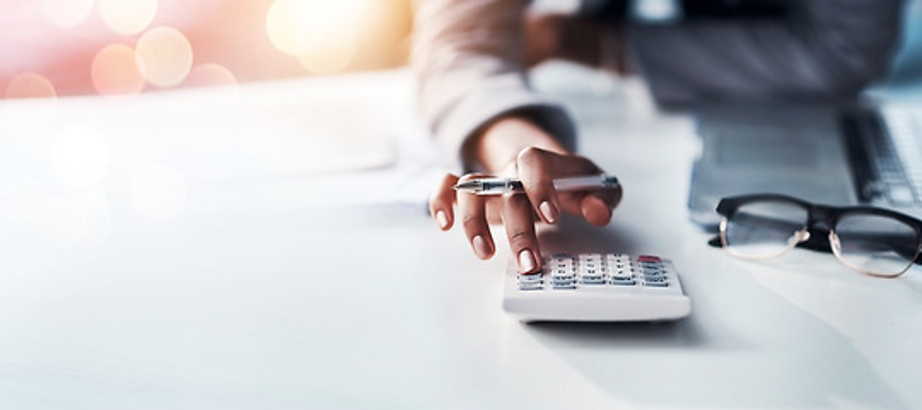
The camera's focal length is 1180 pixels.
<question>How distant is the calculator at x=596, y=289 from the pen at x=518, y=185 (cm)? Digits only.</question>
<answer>12.5</answer>
